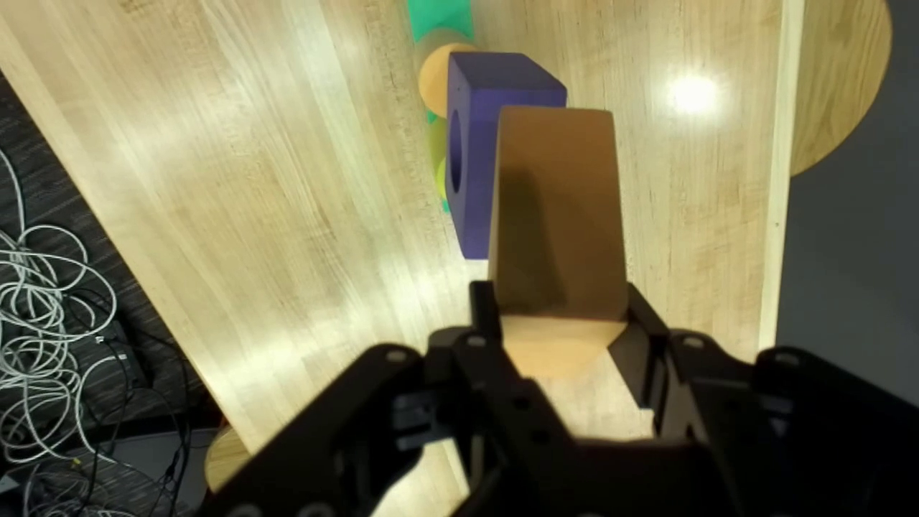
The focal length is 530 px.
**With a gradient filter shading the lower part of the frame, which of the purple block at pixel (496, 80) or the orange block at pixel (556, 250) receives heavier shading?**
the orange block

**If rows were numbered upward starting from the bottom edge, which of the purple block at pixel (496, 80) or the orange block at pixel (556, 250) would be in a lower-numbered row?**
the orange block

